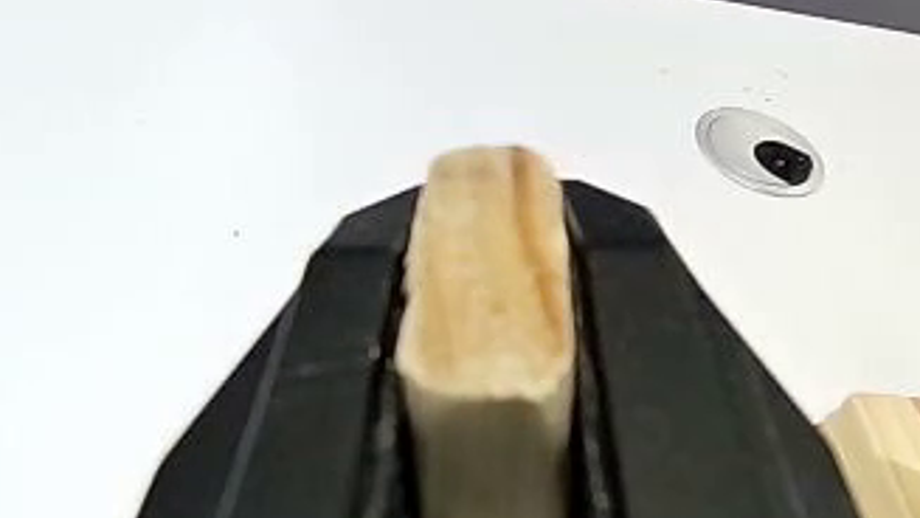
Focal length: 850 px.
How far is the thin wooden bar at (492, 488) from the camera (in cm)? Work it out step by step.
True size ~ 1.1 cm
Opposite edges: (420, 488), (564, 488)
Size in pixels = 564 - 420 = 144 px
Depth = focal length * true size / size in pixels = 850 * 1.1 / 144 = 6.5 cm
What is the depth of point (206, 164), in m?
0.298
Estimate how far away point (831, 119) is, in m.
0.419
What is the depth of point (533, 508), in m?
0.066
